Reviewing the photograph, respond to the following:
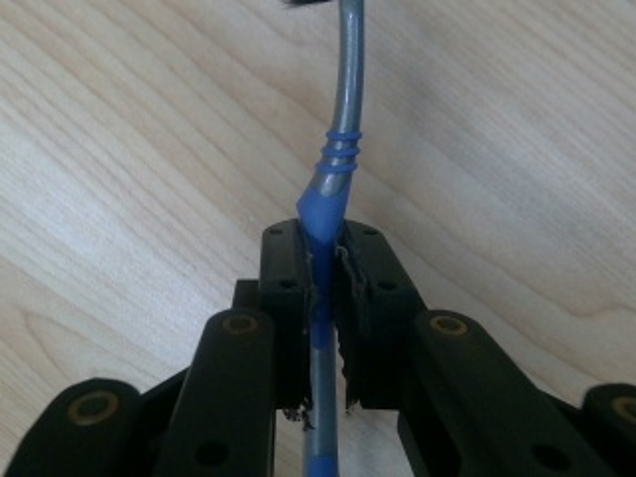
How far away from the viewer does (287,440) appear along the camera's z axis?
0.440 ft

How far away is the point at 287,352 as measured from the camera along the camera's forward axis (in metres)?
0.08

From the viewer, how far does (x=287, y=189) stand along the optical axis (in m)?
0.14

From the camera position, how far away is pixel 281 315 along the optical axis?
7.7 centimetres

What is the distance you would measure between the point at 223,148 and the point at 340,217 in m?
0.06

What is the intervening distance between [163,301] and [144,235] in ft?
0.08

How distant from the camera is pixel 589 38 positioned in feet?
0.48

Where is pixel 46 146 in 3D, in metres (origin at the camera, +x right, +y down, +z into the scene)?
(-0.091, -0.031, 0.135)

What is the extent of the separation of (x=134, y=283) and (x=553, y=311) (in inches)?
5.48

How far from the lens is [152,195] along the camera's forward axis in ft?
0.46

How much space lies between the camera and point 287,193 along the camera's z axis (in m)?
0.14

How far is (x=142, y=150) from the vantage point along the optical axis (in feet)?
0.45

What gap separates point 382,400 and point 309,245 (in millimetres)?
36

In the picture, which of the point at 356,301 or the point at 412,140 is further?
the point at 412,140

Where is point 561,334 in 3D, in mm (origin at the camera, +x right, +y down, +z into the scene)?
(79, 32, 150)

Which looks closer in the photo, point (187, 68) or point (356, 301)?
point (356, 301)

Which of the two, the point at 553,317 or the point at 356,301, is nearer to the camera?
the point at 356,301

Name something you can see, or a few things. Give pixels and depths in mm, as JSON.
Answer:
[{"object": "toothbrush", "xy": [338, 150], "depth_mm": 93}]
